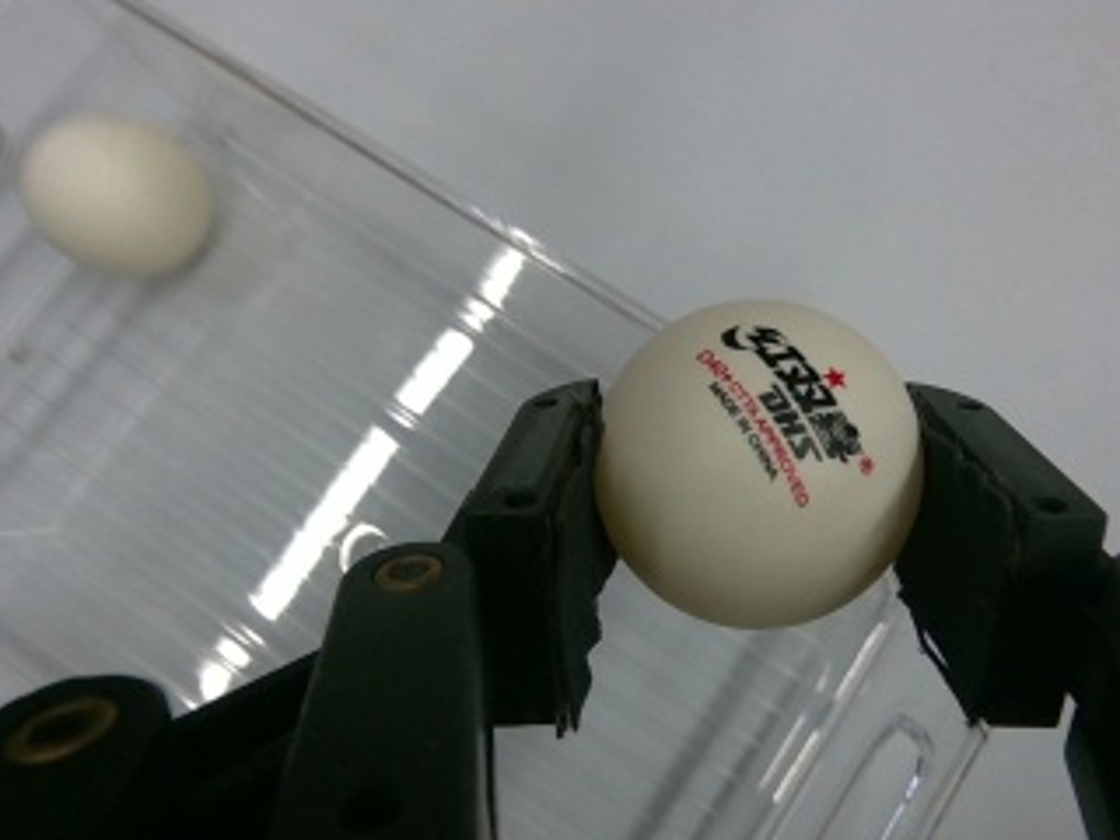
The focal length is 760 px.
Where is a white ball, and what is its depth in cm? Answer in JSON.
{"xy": [113, 183], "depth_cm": 18.4}
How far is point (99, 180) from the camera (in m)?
0.182
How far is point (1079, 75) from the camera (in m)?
0.231
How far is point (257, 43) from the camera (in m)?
0.224
